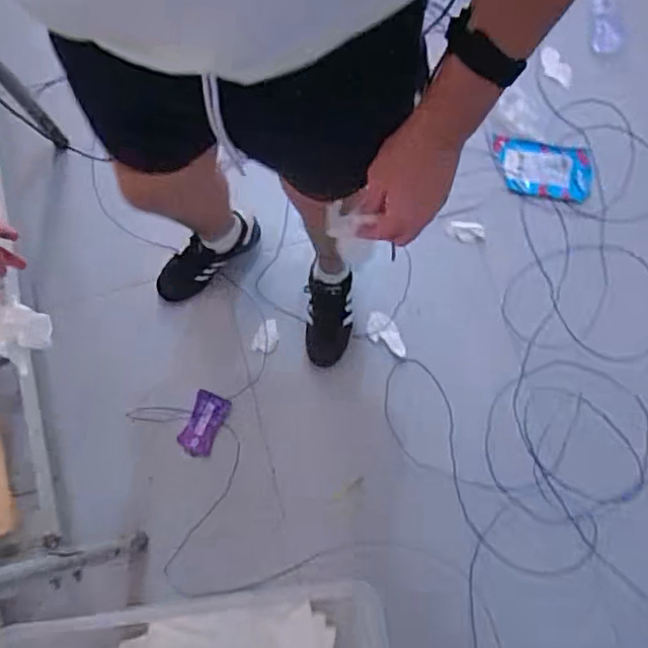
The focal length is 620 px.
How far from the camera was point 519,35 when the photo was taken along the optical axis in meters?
0.513

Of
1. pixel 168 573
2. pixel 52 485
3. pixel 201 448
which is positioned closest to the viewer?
pixel 52 485

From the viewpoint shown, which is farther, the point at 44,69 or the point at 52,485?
the point at 44,69

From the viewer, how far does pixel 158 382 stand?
141.7 centimetres

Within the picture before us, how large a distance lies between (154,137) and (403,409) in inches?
32.90

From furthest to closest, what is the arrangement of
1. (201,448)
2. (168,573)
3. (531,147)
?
(531,147)
(201,448)
(168,573)

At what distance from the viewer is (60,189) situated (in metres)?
1.569

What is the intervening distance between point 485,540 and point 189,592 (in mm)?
622

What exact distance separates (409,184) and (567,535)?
102.8cm

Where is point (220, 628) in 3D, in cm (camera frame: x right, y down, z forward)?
(-21.8, 63.9, 131.1)

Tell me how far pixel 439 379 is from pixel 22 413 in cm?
85.9

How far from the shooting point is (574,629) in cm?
131.2

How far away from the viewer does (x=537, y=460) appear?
4.454ft

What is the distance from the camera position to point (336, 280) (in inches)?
55.95

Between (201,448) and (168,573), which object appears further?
(201,448)

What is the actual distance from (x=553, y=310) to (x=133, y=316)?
992 mm

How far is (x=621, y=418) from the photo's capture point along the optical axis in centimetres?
141.1

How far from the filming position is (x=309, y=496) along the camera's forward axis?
1358 millimetres

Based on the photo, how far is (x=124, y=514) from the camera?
1384mm

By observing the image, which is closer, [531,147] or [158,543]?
[158,543]

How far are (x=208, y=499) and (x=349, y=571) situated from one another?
0.335m

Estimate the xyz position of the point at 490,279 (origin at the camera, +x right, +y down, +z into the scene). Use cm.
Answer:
(39.9, -10.5, 149.5)

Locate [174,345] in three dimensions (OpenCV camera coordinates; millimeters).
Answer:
(-344, 50, 1440)
